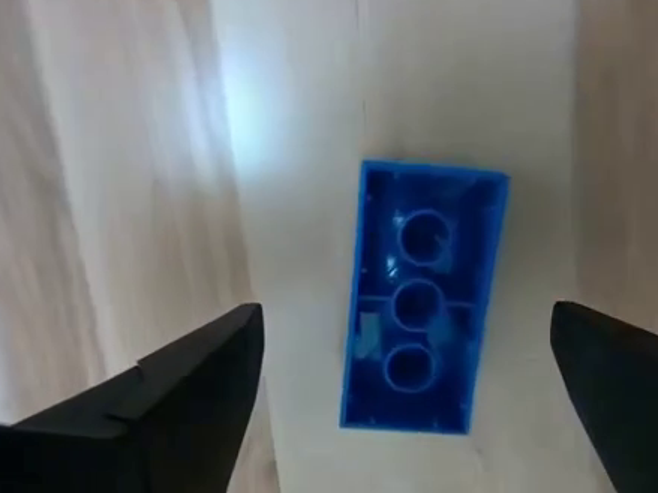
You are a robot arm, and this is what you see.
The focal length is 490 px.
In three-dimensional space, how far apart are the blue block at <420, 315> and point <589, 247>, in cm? 5.5 centimetres
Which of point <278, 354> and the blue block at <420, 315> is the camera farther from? point <278, 354>
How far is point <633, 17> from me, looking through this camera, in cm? 11.3 centimetres
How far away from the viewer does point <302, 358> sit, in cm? 13.8 centimetres
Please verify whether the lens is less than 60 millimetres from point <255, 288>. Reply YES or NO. NO
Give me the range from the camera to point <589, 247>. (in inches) 5.0 inches
